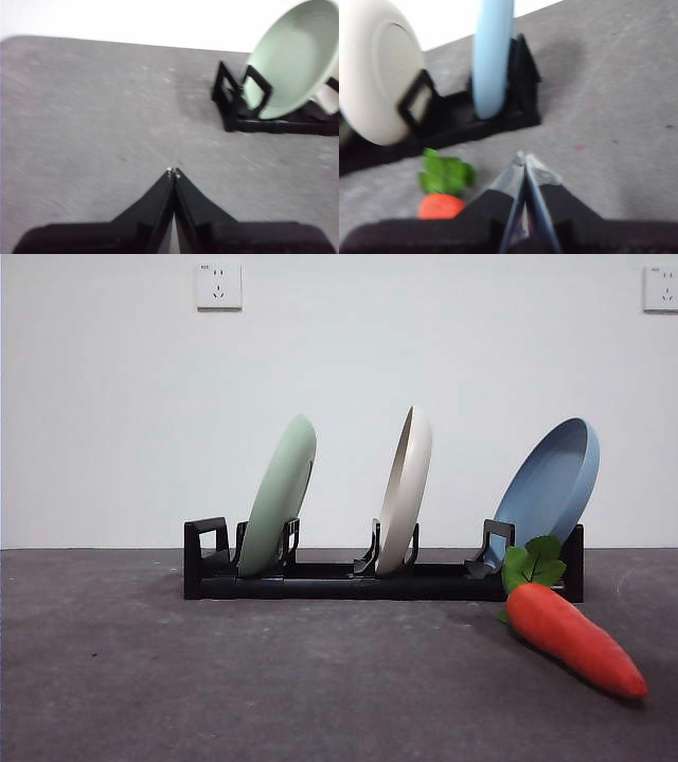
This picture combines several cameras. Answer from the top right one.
Moving straight along its axis, the tool tip reaches the level of the carrot near (439, 203) after 105 mm.
In its own frame, the gripper should go toward the carrot near (439, 203) by 78 mm to the left and 110 mm down.
